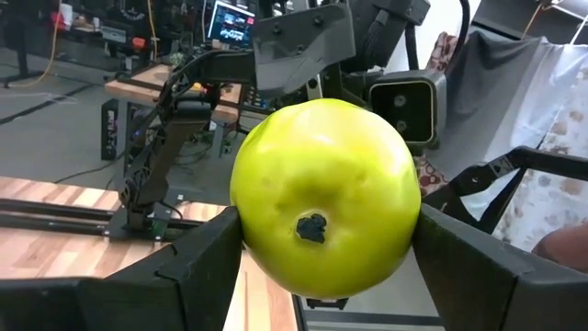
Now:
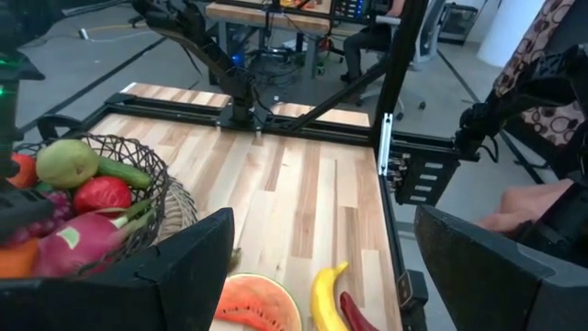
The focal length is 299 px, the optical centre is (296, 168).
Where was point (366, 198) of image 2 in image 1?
[279, 320]
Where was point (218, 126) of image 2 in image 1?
[106, 236]
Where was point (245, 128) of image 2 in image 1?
[142, 237]
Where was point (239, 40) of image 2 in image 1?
[141, 117]
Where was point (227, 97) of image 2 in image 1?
[120, 195]
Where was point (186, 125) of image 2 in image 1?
[61, 235]
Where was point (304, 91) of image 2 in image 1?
[210, 170]
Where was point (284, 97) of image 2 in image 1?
[188, 180]
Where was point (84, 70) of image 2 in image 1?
out of view
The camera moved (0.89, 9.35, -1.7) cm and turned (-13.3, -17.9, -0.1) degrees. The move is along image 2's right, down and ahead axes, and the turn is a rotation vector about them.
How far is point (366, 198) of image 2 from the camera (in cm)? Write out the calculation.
In image 1: (279, 320)
Lens distortion: small
Without the rotation = (279, 320) rotated by (13.3, 17.9, 0.1) degrees = (372, 243)
Disparity in y = 243 - 198 = 45 px
Pixels from centre = 243 - 168 = 75 px
Depth = (focal length · move down - pixels from centre · move ahead) / disparity = (299 · 9.35 - 75 · (-1.7)) / 45 = (2795.65 - (-127.5)) / 45 = 2923.15 / 45 = 65.0 cm
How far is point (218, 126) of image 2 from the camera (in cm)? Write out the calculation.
In image 1: (106, 236)
Lens distortion: small
Without the rotation = (106, 236) rotated by (13.3, 17.9, 0.1) degrees = (221, 161)
Disparity in y = 161 - 126 = 35 px
Pixels from centre = 161 - 168 = -7 px
Depth = (focal length · move down - pixels from centre · move ahead) / disparity = (299 · 9.35 - (-7) · (-1.7)) / 35 = (2795.65 - 11.9) / 35 = 2783.75 / 35 = 79.5 cm
